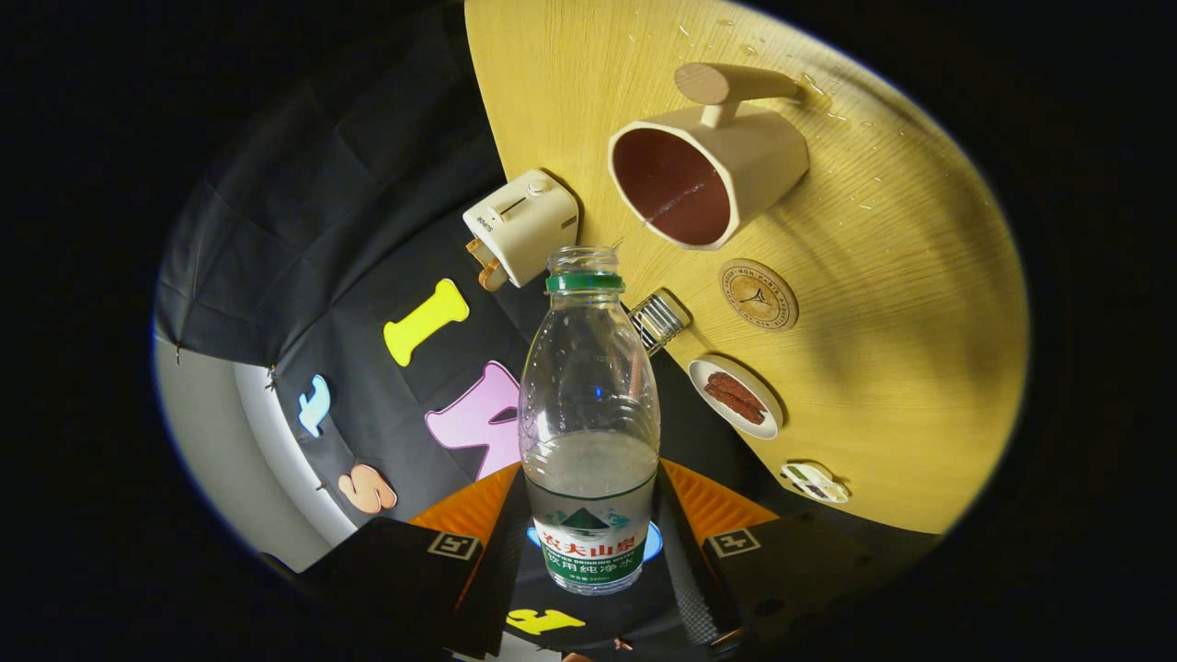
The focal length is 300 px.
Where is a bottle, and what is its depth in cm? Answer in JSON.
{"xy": [590, 419], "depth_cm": 10.4}
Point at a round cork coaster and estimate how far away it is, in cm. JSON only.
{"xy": [758, 292], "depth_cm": 27.4}
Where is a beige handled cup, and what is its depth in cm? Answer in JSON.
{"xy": [737, 173], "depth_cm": 9.2}
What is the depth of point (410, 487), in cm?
66.0
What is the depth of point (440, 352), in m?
0.73
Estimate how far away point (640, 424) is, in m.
0.11
